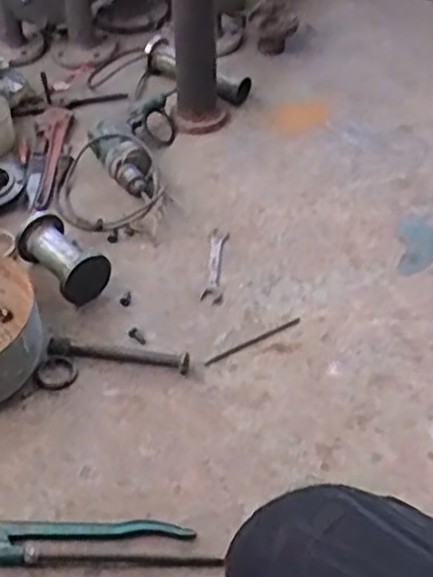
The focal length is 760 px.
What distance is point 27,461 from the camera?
1.02 meters

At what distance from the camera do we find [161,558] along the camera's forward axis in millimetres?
931

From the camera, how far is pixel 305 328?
1.21 meters

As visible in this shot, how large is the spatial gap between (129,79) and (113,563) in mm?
1478

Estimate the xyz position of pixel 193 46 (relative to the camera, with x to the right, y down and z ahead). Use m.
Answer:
(-0.044, -0.460, 1.450)

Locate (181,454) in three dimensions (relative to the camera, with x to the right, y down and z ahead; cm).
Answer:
(-4.8, 22.5, 103.7)

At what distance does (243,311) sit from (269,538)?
69.9 centimetres

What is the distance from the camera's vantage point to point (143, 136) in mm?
1459

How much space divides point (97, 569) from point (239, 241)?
1.980ft

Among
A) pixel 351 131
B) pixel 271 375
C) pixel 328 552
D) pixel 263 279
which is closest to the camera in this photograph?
pixel 328 552

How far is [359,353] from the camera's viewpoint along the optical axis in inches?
45.40

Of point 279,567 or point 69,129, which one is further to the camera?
point 69,129

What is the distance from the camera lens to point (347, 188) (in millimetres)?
1417

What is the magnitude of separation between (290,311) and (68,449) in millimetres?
415

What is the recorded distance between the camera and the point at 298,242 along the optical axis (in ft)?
4.42

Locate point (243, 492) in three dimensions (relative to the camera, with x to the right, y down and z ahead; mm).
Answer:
(34, 263, 989)

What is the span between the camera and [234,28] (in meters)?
1.72

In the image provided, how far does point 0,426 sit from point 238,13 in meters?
1.09

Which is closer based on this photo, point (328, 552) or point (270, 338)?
point (328, 552)

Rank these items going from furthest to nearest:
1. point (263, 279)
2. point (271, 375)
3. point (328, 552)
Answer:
point (263, 279), point (271, 375), point (328, 552)

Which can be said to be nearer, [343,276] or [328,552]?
[328,552]

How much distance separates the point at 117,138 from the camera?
1415mm

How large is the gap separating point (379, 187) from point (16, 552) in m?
0.90
